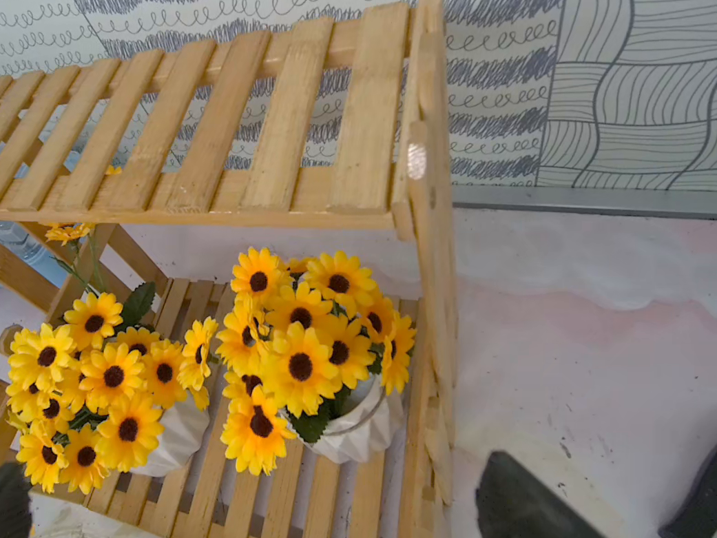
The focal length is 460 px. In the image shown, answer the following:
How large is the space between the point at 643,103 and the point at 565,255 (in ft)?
0.40

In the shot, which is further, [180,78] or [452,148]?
[452,148]

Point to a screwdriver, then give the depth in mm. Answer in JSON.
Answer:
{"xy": [716, 495], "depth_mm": 341}

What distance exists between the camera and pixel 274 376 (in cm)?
21.8

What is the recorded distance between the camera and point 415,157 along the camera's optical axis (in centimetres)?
14.8

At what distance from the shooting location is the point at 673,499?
1.167 feet

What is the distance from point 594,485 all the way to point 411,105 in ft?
0.98

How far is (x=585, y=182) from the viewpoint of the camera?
1.588 ft

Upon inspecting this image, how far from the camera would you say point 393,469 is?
375 mm

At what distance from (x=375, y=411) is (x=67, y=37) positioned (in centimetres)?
45.8

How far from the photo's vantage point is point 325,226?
0.522 feet

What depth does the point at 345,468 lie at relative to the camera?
0.38 meters

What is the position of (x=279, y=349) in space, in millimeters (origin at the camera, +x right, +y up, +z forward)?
(-38, -34, 213)

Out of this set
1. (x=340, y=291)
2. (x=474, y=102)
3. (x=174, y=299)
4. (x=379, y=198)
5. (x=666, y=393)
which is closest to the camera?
(x=379, y=198)

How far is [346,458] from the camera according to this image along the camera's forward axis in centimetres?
34.9

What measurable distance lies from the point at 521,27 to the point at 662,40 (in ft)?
0.28

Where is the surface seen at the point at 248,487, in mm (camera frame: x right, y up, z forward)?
(-88, -156, 364)

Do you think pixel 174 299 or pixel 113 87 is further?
pixel 174 299
